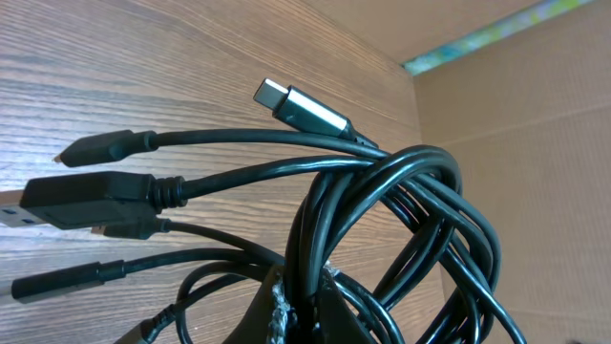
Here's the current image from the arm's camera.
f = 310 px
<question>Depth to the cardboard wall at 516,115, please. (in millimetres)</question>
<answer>around 672 millimetres</answer>
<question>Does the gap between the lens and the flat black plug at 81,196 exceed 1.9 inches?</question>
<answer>yes</answer>
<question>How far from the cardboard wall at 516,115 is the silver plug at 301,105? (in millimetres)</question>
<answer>around 741 millimetres</answer>
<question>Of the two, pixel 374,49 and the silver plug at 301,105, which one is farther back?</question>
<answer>pixel 374,49</answer>
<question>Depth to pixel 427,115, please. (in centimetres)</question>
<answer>around 81.6 centimetres</answer>
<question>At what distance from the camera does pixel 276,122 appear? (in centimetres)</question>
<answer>around 46.6 centimetres</answer>
